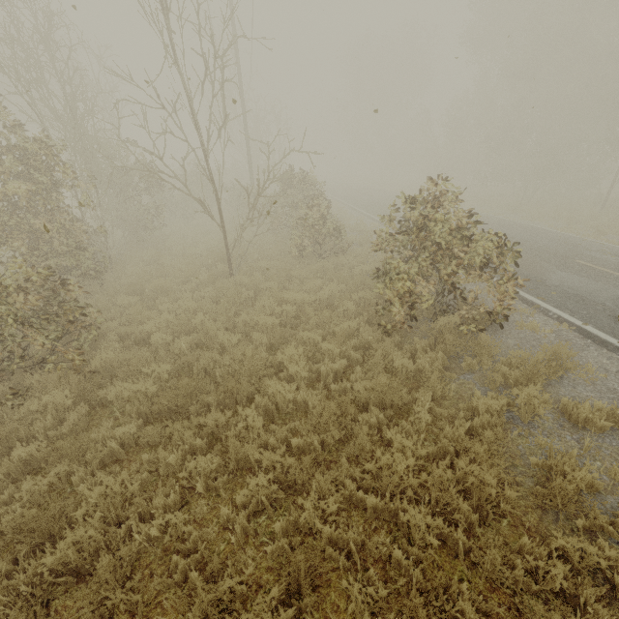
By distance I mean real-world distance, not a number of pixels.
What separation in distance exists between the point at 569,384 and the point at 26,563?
813 cm

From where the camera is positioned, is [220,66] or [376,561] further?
[220,66]

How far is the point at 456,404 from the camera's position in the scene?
543cm

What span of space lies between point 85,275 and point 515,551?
421 inches

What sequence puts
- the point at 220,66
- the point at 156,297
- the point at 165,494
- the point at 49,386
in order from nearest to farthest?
the point at 165,494, the point at 49,386, the point at 220,66, the point at 156,297

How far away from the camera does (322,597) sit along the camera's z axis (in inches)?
124

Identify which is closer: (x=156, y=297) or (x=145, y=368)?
(x=145, y=368)

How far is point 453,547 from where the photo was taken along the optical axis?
3498 mm

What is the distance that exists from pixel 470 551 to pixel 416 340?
3974mm

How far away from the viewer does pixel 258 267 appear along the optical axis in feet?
36.9

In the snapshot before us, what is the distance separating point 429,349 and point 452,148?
1320 inches

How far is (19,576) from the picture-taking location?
3.11 m

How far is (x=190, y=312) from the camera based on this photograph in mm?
8594

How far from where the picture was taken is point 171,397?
4.96 metres

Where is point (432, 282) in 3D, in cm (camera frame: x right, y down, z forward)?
(272, -59, 683)

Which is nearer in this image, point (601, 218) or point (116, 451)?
point (116, 451)

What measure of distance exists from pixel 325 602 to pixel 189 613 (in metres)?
1.30

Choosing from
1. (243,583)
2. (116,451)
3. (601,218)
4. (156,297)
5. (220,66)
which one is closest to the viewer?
(243,583)

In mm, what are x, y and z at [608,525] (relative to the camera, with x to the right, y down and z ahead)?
(3185, 2300, 3293)

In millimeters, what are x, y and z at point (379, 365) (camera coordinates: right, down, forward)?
(1373, 1089, 6059)

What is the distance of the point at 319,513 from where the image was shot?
3588mm
